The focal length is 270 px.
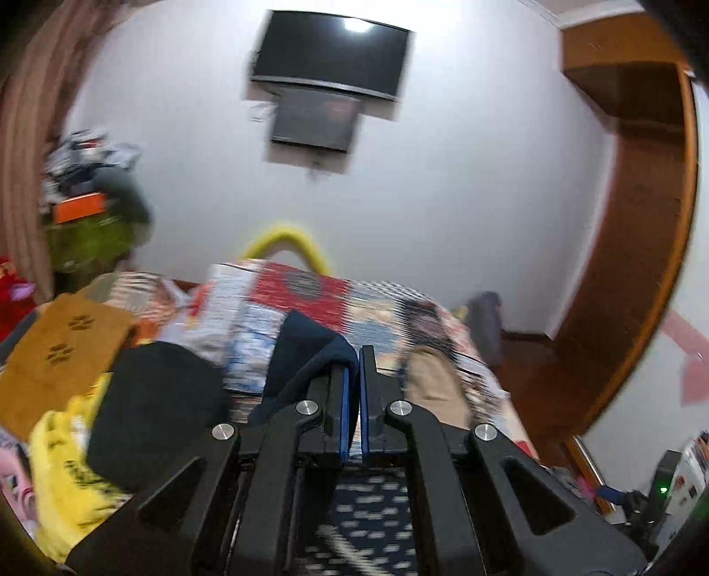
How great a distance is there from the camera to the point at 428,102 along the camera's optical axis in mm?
1090

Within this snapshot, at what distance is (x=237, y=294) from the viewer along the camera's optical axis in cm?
54.0

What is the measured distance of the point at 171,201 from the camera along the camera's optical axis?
118.5cm

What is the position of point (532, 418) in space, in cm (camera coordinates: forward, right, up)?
(110.6, 96.4, -71.4)

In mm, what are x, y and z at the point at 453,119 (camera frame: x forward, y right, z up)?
(1134, 507, 848)

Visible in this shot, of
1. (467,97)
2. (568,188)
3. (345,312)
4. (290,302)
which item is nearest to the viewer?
(290,302)

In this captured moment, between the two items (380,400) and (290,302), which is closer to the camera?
(380,400)

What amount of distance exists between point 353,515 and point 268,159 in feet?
4.42

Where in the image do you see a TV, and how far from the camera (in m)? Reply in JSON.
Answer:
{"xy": [328, 58], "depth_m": 0.907}

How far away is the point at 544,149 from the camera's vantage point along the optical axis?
3.945 feet

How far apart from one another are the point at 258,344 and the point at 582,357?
6.968 ft

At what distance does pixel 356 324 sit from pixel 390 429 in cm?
58.9

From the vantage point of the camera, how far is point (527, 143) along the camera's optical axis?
119.0 centimetres

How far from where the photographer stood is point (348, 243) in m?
1.40

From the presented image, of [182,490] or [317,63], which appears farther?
[317,63]

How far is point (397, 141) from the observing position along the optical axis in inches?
46.39

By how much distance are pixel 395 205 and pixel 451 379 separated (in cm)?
101.2

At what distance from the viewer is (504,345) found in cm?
173.9
